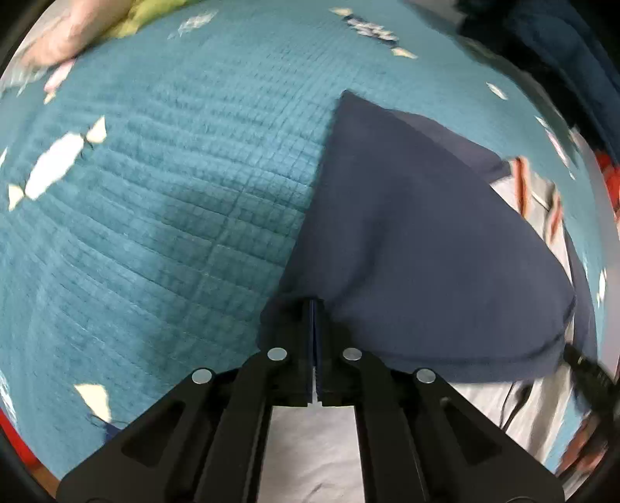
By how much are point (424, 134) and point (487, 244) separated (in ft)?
0.33

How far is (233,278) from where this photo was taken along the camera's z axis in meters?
0.13

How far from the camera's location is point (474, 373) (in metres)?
0.12

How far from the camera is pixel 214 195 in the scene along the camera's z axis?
0.448 ft

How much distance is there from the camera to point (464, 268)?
0.14 m

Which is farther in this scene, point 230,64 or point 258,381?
point 230,64

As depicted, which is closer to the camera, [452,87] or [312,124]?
[312,124]

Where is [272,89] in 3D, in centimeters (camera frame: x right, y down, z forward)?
(-3.2, -13.3, 16.3)

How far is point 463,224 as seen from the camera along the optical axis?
146 mm

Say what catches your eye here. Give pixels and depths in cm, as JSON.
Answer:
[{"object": "teal quilted bedspread", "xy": [174, 216], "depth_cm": 12.9}]

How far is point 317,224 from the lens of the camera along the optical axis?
0.423ft

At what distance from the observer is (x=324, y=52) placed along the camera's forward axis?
0.19 meters

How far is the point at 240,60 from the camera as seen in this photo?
16.8 centimetres

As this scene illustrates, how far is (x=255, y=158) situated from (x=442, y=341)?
0.17 metres

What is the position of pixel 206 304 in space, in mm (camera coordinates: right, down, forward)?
(-58, 30, 121)

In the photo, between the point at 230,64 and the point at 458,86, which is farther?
the point at 458,86

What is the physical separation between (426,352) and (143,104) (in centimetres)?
29.3

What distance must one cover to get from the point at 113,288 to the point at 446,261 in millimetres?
216
